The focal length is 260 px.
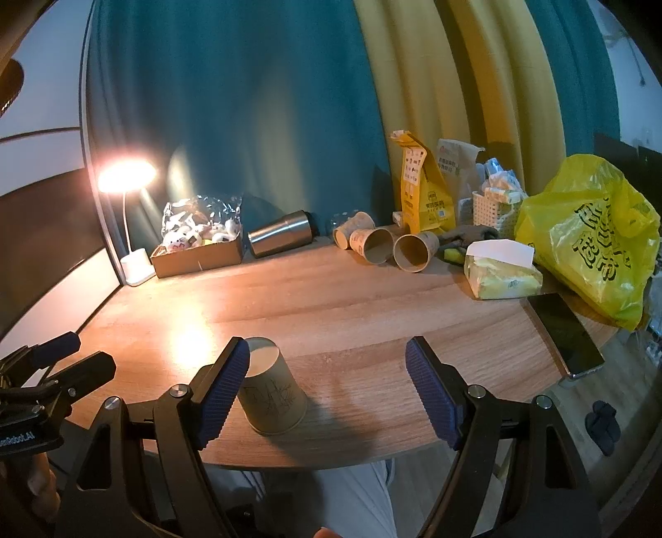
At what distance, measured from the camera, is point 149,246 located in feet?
2.10

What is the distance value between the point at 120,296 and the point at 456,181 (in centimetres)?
92.4

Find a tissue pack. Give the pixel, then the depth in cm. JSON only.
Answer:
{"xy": [501, 273], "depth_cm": 32.5}

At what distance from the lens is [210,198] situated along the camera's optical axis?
632 mm

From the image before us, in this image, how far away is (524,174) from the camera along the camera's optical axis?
0.54 meters

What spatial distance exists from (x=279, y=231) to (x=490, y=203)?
0.49 m

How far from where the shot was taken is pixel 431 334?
316 millimetres

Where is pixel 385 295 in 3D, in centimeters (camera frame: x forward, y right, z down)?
(41.5, 9.5, 4.0)

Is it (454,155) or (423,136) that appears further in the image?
(423,136)

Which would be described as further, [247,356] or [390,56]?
[390,56]

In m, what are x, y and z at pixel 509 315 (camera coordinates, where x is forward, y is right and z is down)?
(0.307, 0.270, 0.066)

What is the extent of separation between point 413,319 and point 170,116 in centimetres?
75.1

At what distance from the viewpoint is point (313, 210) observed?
0.69 meters

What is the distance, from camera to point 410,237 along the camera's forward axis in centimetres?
45.9

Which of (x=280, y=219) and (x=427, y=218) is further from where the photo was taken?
(x=280, y=219)

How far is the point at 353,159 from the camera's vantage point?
25.53 inches

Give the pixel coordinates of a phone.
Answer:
[565, 335]

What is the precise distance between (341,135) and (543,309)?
61.0 centimetres

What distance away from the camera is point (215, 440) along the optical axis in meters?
0.21
